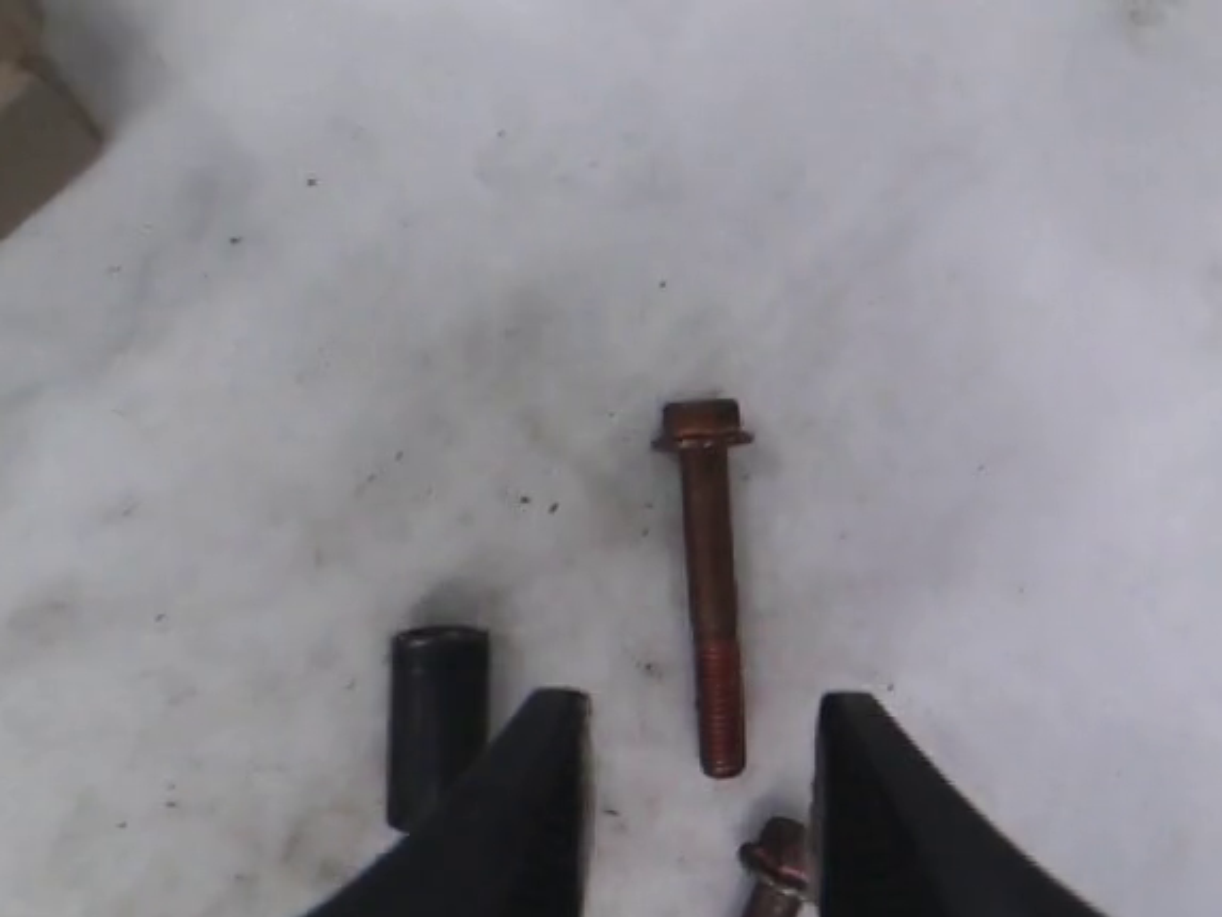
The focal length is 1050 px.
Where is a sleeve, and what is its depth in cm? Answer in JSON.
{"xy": [438, 724], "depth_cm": 18.1}
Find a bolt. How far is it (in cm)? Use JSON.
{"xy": [709, 587], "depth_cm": 19.9}
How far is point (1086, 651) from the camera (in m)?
0.227
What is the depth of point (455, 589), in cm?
19.6
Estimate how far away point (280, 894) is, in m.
0.188
